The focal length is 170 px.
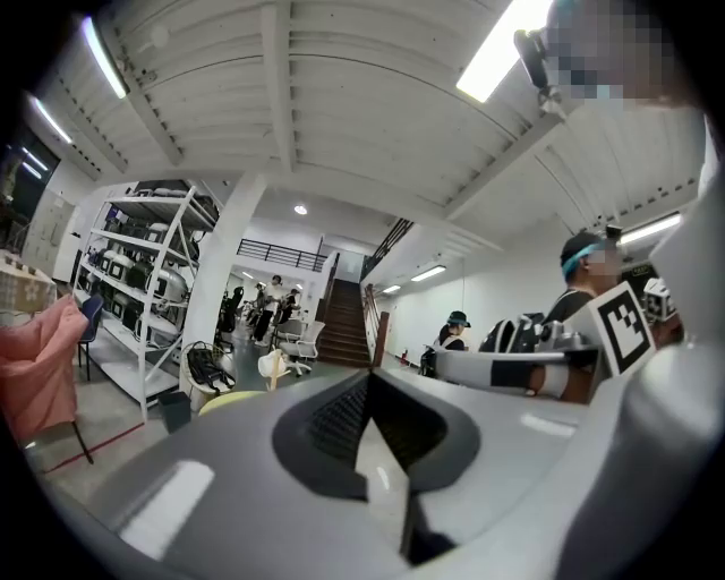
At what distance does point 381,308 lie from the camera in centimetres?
482.9

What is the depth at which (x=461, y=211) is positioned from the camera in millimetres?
1775

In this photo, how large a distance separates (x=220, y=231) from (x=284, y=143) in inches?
42.55

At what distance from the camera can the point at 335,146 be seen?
1459mm

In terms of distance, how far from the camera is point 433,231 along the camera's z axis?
2490 millimetres

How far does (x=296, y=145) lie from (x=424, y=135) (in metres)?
1.319

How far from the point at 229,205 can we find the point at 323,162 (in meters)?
1.148

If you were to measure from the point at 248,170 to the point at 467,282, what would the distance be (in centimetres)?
389.2

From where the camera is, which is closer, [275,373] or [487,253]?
[275,373]

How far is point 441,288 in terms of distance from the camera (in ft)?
12.608

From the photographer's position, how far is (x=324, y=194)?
1.827m

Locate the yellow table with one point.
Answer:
[231,398]

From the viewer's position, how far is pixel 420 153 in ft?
4.520

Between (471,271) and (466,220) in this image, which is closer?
(466,220)

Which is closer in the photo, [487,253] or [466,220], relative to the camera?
[466,220]

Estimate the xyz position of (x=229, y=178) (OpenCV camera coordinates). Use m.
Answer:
(-1.779, -1.455, 1.664)

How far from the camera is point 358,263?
4899 mm

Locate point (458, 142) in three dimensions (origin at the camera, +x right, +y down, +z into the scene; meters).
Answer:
(0.847, -1.330, 1.147)
